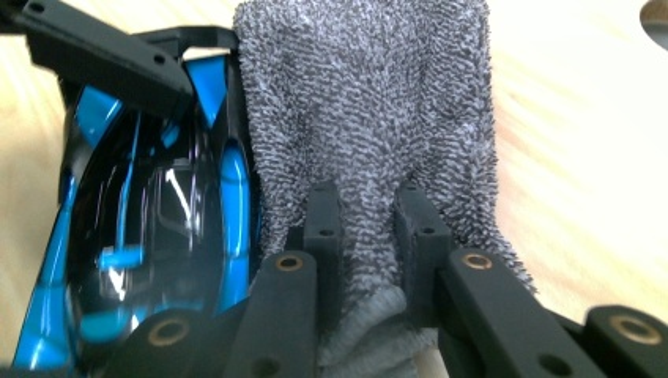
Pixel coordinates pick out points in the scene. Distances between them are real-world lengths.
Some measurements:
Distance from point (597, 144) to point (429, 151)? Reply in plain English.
roughly 87 millimetres
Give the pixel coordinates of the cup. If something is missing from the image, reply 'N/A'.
N/A
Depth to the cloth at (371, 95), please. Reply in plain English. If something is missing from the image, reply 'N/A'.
Roughly 91 millimetres.
